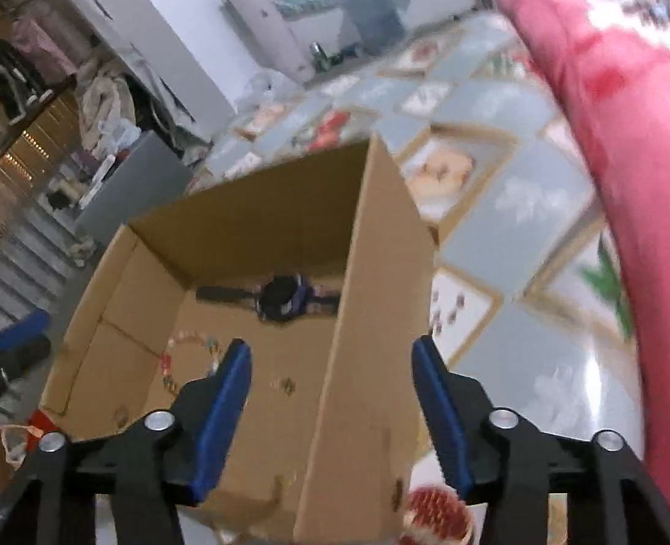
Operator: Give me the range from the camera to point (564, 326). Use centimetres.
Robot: Looks like 19.1cm.
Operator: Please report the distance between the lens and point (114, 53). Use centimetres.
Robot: Depth: 149.9cm.
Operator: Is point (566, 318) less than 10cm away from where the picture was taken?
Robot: no
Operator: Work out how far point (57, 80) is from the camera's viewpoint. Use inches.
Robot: It's 65.6in away.
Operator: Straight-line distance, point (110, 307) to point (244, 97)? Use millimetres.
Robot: roughly 1689mm
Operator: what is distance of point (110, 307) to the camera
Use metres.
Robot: Roughly 0.329m.
